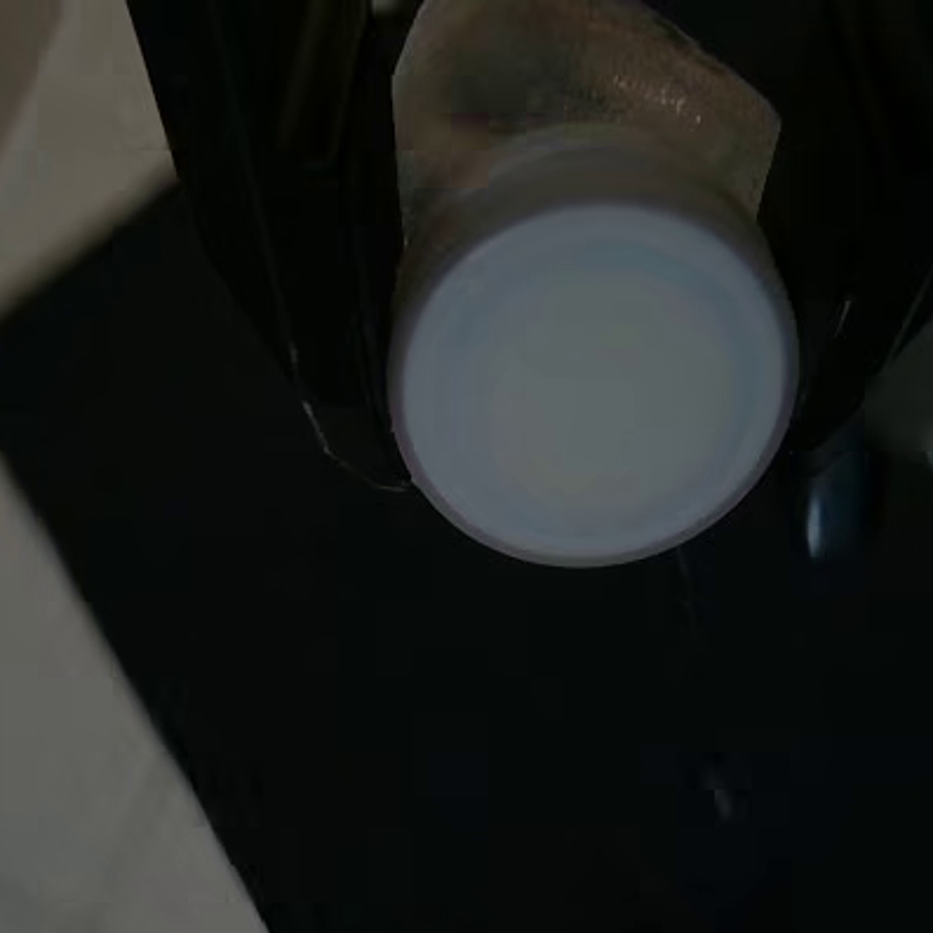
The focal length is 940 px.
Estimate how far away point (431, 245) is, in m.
0.07
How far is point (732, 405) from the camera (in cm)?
8.0
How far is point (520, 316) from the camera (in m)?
0.07
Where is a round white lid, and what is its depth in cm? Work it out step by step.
Pixel: (595, 381)
Edge pixels: (393, 384), (793, 384)
Apparent size = 793 - 393 = 400 px
Actual size ≈ 3.4 cm
Distance = focal length · actual size / apparent size = 940 · 3.4 / 400 = 8.0 cm
